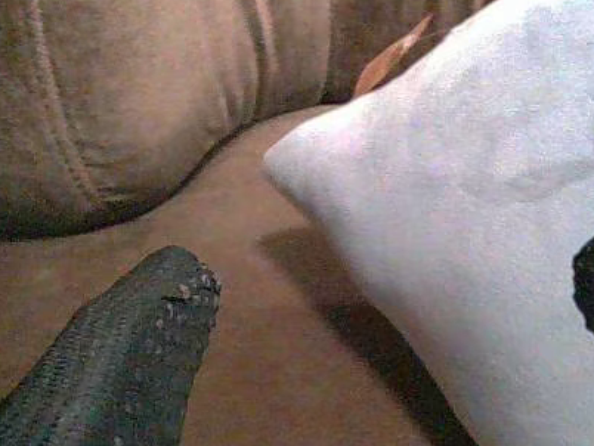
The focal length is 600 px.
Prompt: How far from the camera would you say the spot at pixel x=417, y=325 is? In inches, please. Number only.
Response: 9.1

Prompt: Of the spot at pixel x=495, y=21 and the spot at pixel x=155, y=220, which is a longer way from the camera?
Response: spot at pixel x=155, y=220

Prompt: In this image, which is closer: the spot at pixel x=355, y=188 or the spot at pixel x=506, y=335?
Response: spot at pixel x=506, y=335

